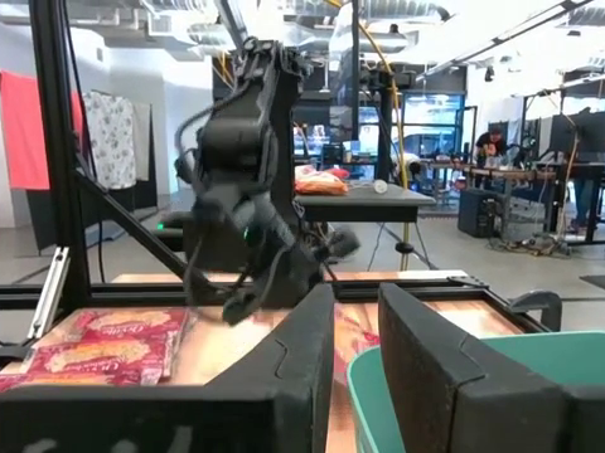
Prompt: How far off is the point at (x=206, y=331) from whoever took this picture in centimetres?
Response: 62.7 cm.

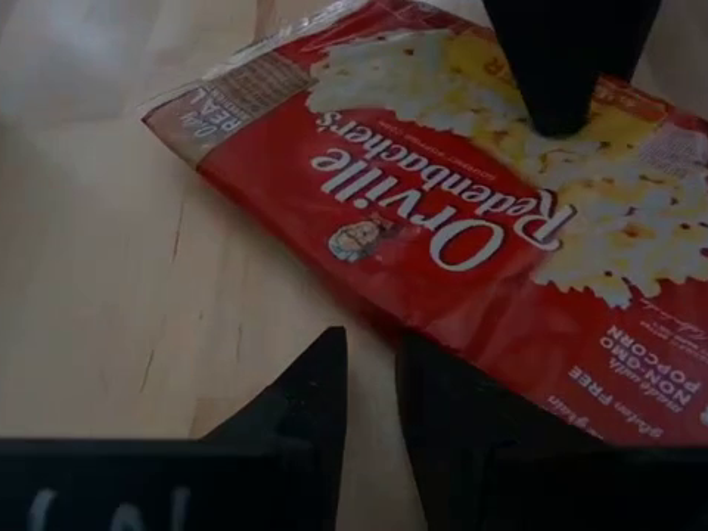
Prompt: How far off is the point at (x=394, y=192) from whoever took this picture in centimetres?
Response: 12.0 cm.

